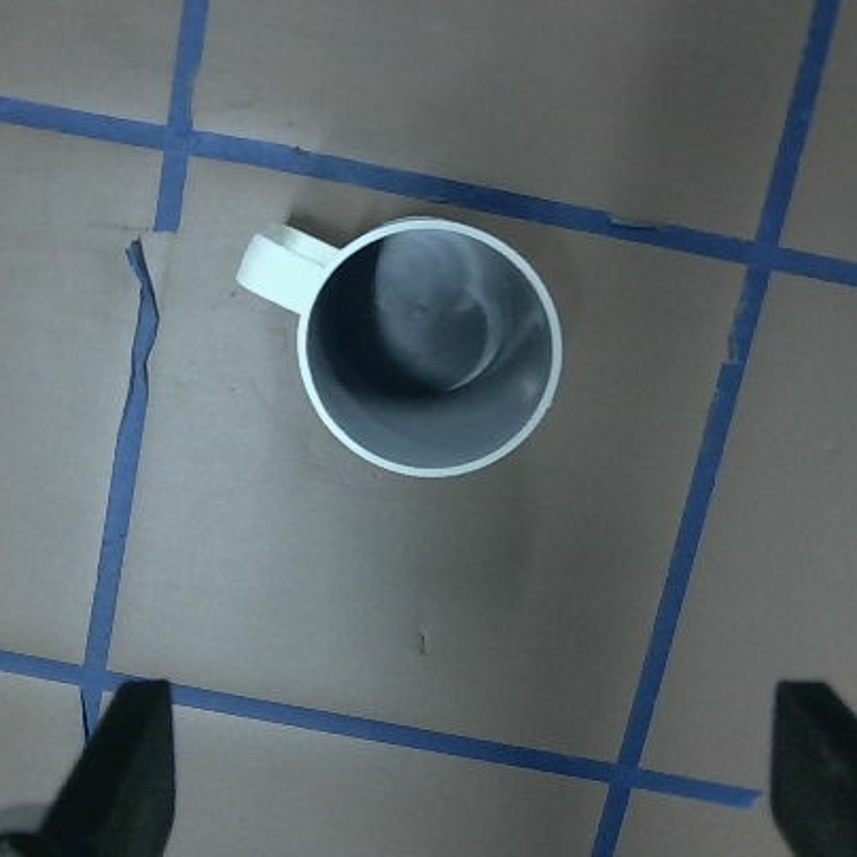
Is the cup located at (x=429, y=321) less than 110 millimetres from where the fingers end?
no
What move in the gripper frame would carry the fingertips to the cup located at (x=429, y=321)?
right 1 millimetre, up 45 millimetres and forward 218 millimetres
